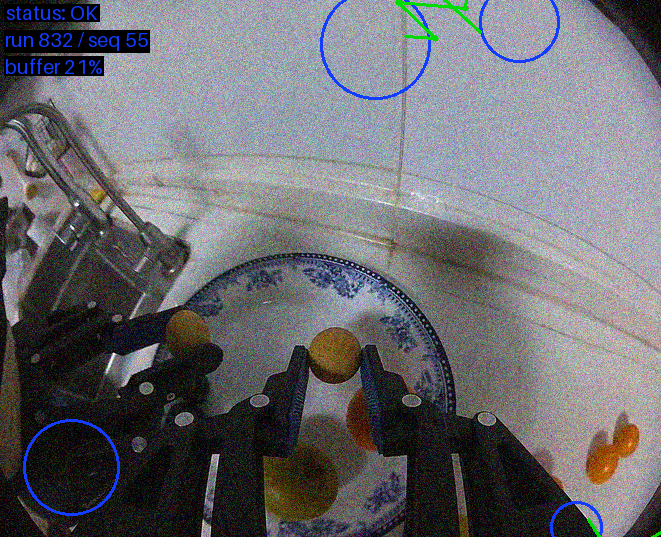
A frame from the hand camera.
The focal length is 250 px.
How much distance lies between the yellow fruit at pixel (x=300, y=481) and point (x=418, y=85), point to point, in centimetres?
20.6
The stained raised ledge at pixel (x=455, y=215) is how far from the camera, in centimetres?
15.8
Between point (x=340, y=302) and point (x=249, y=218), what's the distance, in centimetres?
13.5
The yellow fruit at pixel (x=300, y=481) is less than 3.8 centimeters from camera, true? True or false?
False.
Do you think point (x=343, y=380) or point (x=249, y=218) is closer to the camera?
point (x=343, y=380)
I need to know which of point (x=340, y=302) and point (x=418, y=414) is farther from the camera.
point (x=340, y=302)
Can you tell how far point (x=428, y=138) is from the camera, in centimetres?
12.6
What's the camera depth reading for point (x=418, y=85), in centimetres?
9.9
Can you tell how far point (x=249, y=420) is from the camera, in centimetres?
6.7
